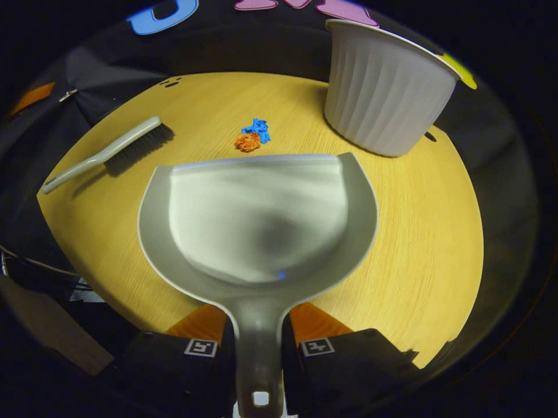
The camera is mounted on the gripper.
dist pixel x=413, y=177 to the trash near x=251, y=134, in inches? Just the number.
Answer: 10.7
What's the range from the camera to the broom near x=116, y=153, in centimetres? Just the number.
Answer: 19.0
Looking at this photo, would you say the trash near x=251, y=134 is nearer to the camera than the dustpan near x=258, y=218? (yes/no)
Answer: No
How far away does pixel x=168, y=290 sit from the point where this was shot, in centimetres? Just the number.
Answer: 15.3
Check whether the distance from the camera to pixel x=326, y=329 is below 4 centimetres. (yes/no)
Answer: No
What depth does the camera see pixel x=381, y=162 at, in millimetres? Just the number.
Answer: 260
